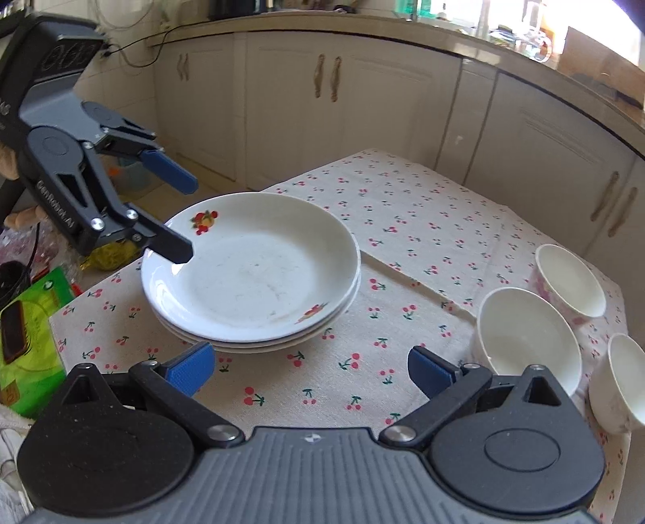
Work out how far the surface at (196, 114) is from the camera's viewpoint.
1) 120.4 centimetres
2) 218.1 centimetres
1)
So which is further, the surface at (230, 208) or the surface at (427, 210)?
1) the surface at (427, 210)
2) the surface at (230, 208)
1)
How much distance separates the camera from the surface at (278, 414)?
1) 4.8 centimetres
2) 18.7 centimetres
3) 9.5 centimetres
2)
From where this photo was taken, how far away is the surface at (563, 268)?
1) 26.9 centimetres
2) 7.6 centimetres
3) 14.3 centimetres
1)
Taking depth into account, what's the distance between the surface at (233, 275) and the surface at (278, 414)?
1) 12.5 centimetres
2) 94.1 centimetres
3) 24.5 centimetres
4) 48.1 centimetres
1)
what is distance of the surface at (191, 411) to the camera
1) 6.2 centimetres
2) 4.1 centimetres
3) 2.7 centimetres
1)
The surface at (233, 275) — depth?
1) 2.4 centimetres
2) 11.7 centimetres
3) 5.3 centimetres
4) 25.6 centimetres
4)
